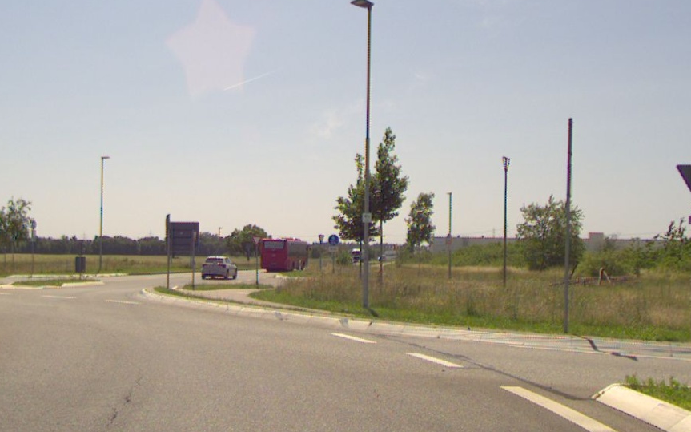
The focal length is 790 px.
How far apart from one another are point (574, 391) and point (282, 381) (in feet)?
10.4

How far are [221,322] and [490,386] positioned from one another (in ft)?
24.0

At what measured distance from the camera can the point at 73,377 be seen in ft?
26.8

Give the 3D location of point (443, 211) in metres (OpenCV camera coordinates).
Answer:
(5.48, -0.22, 46.10)

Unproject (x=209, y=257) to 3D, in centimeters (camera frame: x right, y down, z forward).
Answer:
(-870, 255, 4936)

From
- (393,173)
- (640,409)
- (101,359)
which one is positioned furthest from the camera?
(393,173)

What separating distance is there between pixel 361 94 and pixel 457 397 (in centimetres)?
1466

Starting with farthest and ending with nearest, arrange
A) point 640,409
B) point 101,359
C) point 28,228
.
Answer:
point 28,228, point 101,359, point 640,409

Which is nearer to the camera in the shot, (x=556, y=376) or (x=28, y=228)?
(x=556, y=376)

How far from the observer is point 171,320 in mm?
14828

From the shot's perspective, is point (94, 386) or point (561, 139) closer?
point (94, 386)

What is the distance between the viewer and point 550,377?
974 cm

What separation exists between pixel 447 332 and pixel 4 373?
29.2 ft

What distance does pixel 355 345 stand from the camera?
482 inches

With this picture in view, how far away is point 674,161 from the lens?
14.8m

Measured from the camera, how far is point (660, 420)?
718 centimetres

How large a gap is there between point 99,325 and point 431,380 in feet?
21.7

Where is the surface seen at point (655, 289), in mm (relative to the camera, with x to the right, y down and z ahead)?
(9825, 2307, 26584)

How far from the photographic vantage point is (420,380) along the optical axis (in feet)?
30.0

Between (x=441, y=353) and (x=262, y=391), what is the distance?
4.35 m

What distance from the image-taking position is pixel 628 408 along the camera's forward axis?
7.83 m

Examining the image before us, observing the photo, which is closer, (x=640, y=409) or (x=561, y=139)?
(x=640, y=409)

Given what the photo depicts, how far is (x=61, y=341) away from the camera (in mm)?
10859
